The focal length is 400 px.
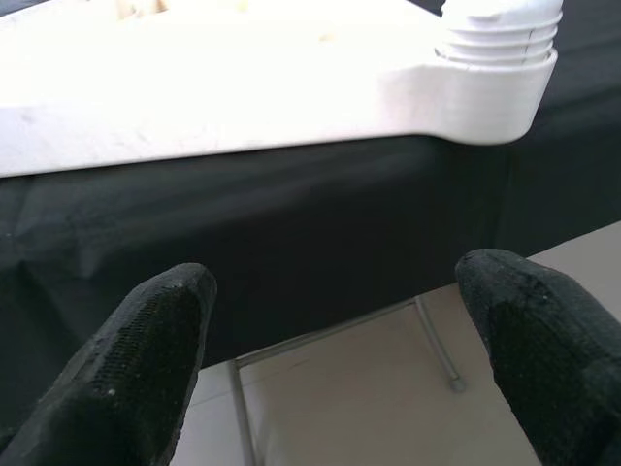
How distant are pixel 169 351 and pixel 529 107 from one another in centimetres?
20.6

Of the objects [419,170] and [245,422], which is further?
[245,422]

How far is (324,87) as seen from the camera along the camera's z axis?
20.5cm

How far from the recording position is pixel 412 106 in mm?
214

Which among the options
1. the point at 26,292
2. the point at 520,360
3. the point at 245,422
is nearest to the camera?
the point at 520,360

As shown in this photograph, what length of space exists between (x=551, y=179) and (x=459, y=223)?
0.063 m

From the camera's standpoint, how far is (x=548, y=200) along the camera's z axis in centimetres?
24.2

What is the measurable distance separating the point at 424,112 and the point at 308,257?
102mm

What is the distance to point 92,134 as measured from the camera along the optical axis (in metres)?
0.199

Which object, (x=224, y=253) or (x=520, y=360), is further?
(x=224, y=253)

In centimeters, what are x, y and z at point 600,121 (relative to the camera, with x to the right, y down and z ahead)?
(16.8, -6.3, 23.1)

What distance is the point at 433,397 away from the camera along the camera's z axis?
0.781m

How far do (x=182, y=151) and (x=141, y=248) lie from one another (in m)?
0.060

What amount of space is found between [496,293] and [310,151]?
0.472 feet

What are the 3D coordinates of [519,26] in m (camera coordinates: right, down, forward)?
(0.096, -0.094, 0.184)

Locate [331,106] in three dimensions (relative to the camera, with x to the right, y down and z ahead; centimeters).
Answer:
(0.9, -6.5, 21.0)

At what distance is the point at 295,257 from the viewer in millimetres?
202

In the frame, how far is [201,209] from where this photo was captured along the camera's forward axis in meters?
0.180

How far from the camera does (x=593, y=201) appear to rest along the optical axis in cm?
25.7

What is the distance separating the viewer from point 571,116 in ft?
0.750

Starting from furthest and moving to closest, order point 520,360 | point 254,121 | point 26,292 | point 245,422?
1. point 245,422
2. point 254,121
3. point 26,292
4. point 520,360

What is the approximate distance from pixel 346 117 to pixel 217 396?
74.2 centimetres
